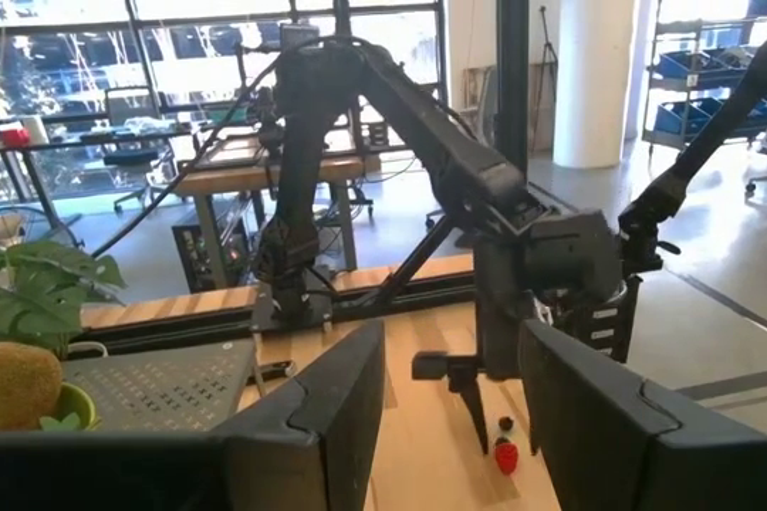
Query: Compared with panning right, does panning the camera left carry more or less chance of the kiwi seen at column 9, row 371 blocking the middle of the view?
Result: more
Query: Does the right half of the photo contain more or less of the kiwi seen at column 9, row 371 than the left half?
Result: less
